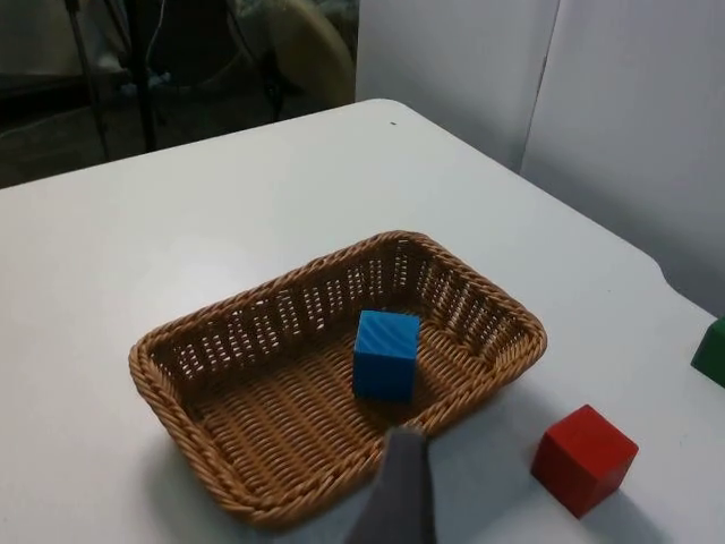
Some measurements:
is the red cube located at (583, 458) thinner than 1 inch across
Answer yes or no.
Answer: no
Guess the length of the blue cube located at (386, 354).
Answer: Estimated 2.8 inches.
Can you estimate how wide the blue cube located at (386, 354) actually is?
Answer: I'd say 1.9 inches.
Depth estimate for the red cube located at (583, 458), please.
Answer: I'd estimate 19.2 inches.
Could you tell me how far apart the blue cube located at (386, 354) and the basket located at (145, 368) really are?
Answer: The distance is about 7.0 inches.
